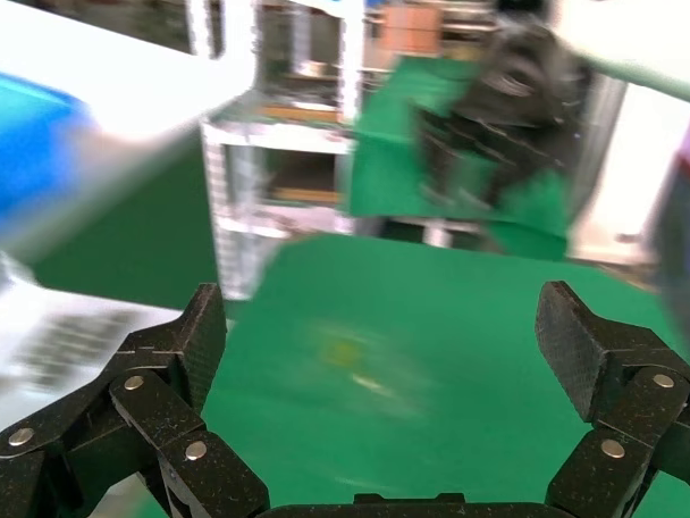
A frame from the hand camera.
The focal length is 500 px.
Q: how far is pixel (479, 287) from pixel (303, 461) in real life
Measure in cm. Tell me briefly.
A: Straight-line distance, pixel (303, 461) to pixel (479, 287): 36 centimetres.
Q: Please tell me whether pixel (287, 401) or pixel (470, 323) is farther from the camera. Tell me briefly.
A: Of pixel (287, 401) and pixel (470, 323), the one with the larger depth is pixel (470, 323).
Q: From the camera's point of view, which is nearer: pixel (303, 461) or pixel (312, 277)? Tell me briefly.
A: For pixel (303, 461) versus pixel (312, 277), closer to the camera is pixel (303, 461).
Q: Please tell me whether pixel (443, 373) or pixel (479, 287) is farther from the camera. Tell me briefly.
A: Of pixel (443, 373) and pixel (479, 287), the one farther from the camera is pixel (479, 287).
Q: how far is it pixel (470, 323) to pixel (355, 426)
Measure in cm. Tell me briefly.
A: Pixel (355, 426) lies at a distance from pixel (470, 323) of about 22 centimetres.
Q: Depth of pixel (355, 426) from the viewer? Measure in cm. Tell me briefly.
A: Pixel (355, 426) lies at roughly 52 centimetres from the camera.
